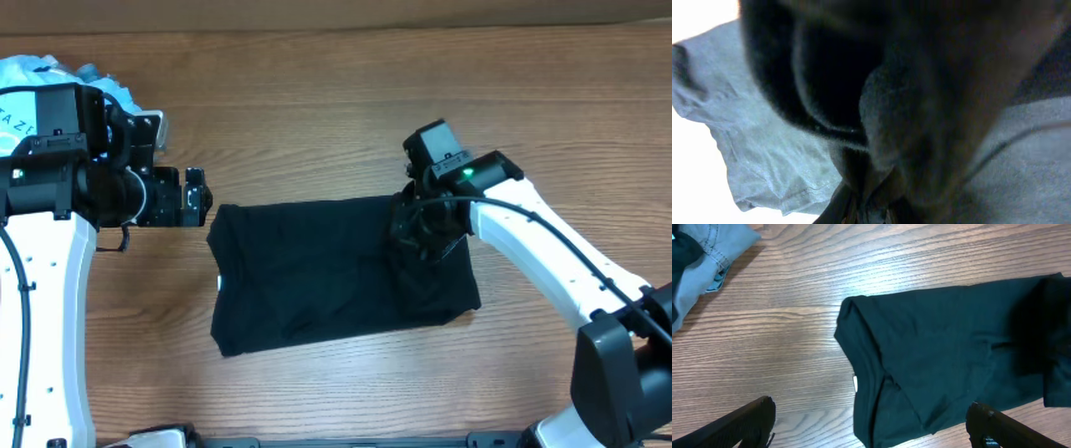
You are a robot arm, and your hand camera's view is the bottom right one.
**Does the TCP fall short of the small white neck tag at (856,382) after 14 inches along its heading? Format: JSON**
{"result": false}

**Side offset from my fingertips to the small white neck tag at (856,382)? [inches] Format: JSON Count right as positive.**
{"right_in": -1.0}

